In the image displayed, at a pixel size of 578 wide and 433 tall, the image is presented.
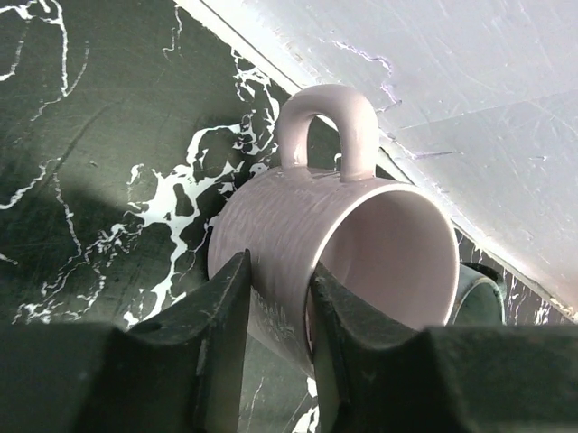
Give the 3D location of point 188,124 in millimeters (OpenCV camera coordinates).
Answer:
(-48, -48, 180)

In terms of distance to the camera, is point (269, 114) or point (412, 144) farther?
point (412, 144)

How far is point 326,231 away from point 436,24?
123 mm

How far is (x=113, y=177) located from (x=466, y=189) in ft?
0.939

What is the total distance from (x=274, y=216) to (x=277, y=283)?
0.028m

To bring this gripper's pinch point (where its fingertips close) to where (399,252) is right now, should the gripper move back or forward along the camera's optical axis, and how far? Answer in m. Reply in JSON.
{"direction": "forward", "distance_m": 0.030}

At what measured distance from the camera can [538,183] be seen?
0.271 meters

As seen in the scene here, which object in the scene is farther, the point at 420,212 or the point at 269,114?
the point at 269,114

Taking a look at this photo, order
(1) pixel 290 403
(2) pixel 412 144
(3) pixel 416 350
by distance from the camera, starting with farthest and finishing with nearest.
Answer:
(2) pixel 412 144, (1) pixel 290 403, (3) pixel 416 350

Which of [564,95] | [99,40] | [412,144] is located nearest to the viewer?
[99,40]

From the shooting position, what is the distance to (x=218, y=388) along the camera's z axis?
2.85 inches

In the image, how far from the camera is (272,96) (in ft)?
0.688

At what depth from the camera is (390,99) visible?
0.754 ft

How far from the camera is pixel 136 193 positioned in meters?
0.167

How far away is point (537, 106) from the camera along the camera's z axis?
19.8 cm

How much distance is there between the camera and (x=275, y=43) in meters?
0.203

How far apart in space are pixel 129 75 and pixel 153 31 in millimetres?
25

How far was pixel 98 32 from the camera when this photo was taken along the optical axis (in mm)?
152

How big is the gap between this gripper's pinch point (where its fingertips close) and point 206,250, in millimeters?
58

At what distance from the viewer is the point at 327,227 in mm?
120

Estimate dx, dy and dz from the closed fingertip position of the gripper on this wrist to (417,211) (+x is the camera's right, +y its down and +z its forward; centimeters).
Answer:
(6.2, -2.2, 0.8)

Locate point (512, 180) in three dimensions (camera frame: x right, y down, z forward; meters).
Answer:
(0.183, -0.030, 0.278)

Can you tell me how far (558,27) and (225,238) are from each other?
0.569 feet

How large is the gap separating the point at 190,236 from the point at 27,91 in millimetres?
93

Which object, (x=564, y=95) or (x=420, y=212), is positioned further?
(x=564, y=95)

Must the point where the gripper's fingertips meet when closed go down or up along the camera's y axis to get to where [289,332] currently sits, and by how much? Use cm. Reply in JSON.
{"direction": "down", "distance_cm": 2.2}

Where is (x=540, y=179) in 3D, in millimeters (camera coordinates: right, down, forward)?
(196, -30, 265)
